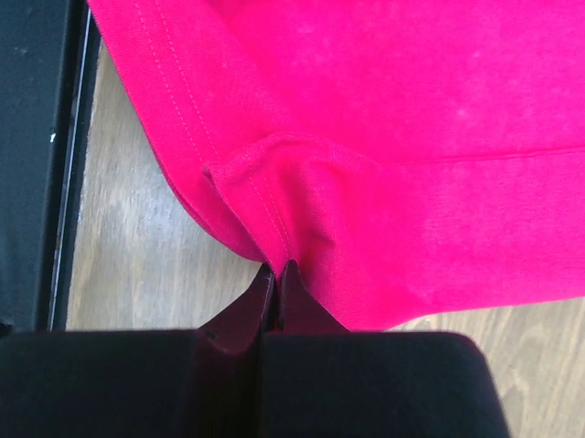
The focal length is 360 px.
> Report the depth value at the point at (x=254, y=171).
approx. 140 millimeters
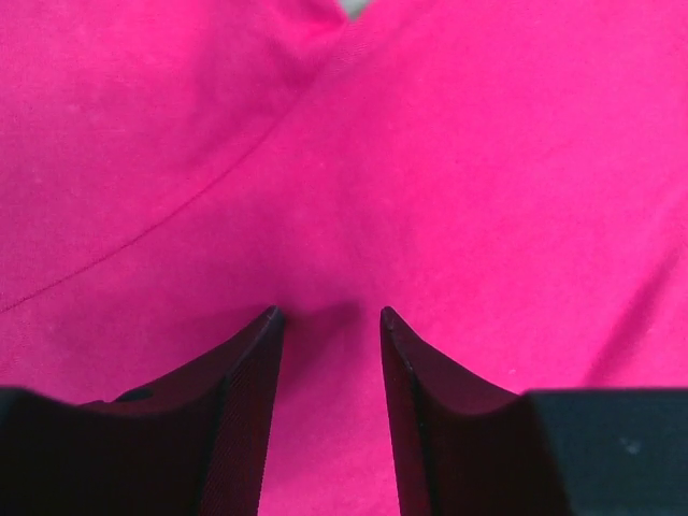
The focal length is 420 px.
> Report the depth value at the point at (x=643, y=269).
approx. 195 millimeters
